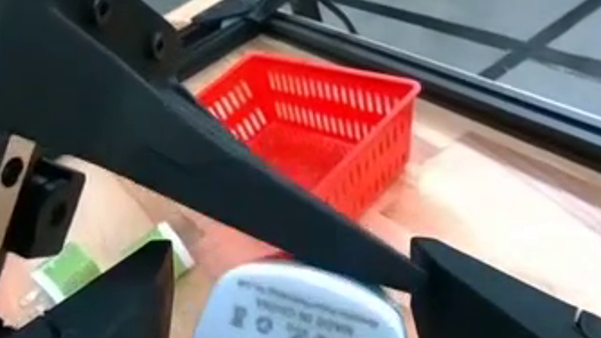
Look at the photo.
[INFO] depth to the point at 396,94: 0.365 metres.
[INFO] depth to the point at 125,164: 0.091 metres.
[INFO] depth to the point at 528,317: 0.075 metres.
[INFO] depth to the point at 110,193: 0.456 metres.
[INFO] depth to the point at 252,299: 0.080 metres.
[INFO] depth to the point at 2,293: 0.397 metres.
